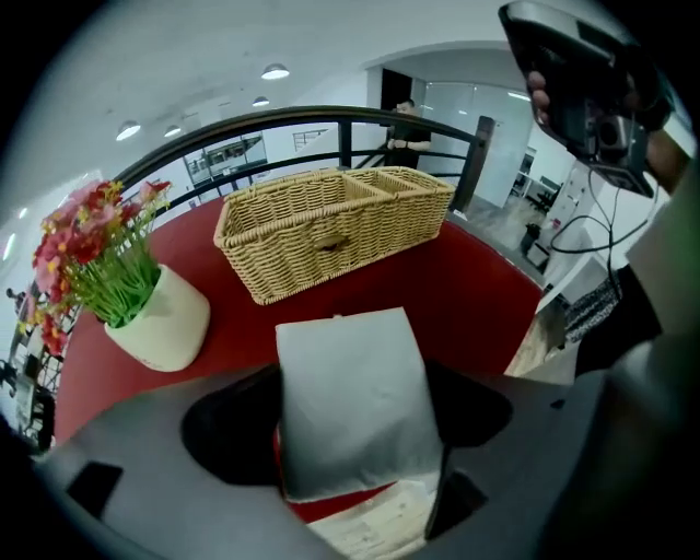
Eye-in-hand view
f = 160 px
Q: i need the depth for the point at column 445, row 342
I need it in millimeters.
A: 158
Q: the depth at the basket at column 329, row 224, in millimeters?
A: 155
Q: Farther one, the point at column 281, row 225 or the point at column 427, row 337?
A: point at column 427, row 337
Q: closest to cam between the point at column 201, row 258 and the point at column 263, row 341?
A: point at column 263, row 341
